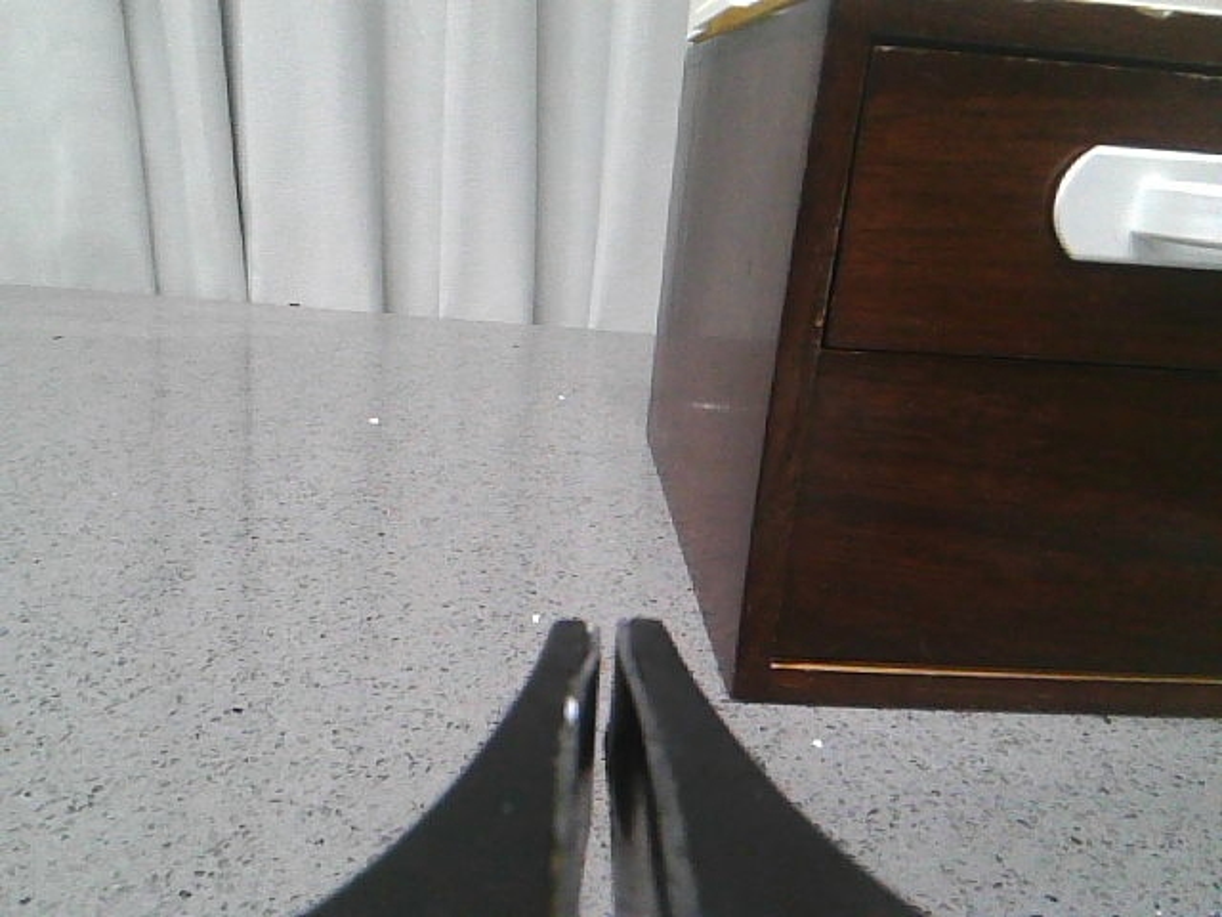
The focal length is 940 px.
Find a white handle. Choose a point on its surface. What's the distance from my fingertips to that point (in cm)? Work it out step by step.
Where the fingertips would meet: pixel (608, 688), depth ≈ 11.6 cm
White handle: pixel (1148, 205), depth ≈ 25.1 cm
Ahead = object depth - fingertip depth = 25.1 - 11.6 = 13.5 cm
Right of the fingertips ≈ 14.2 cm
Down from the fingertips ≈ -9.0 cm
Distance = sqrt(ahead^2 + right^2 + down^2) = sqrt(13.5^2 + 14.2^2 + (-9.0)^2) = 21.6 cm
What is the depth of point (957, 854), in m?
0.249
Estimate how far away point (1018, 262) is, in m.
0.263
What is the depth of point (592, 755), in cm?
8.7
